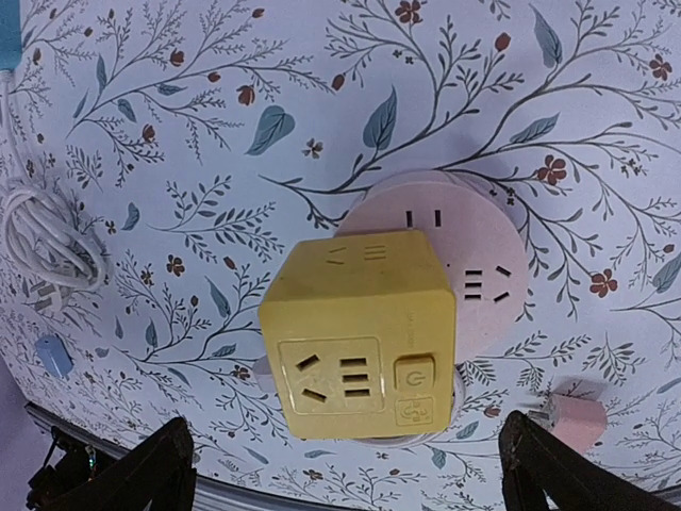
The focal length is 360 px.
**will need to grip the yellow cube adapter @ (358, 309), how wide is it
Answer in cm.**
approximately 5.7 cm

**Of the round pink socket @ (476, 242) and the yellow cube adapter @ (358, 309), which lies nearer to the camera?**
the yellow cube adapter

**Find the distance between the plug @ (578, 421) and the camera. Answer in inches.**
approximately 7.2 in

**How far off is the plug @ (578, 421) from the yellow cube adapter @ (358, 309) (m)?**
approximately 0.192 m

